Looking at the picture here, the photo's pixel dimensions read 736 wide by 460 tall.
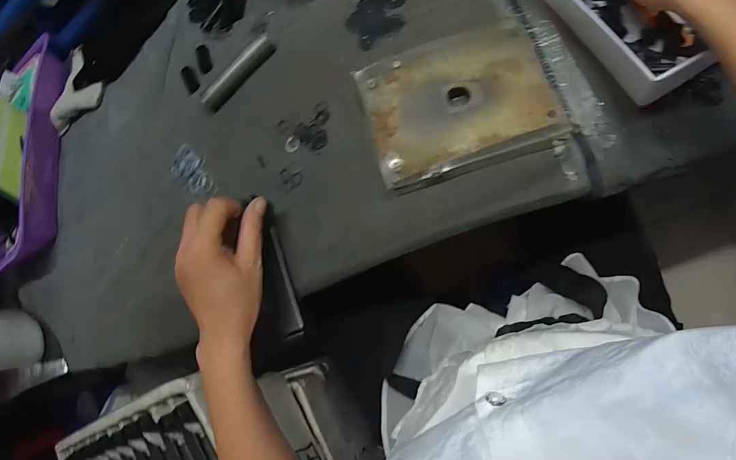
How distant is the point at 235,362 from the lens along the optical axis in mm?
303

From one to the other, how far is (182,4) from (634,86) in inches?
21.25

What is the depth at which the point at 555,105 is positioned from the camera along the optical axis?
0.310 m

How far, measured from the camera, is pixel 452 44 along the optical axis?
0.343m

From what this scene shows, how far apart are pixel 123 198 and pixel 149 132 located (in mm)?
81

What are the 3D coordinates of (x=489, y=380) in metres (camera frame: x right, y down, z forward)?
(0.075, 0.095, 0.247)

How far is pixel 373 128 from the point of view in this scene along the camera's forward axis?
1.162 feet

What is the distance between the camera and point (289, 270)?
14.81 inches

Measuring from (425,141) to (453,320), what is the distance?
209 mm

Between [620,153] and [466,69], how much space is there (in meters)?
0.146

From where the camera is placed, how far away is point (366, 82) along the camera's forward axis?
36.1 cm

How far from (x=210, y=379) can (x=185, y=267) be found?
88 millimetres

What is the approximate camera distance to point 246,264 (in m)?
0.321

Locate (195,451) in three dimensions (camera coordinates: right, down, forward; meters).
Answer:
(-0.238, 0.265, 0.455)

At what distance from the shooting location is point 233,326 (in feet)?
0.997

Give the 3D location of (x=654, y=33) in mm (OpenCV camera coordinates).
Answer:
(237, -186, 282)

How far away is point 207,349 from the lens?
0.307 meters
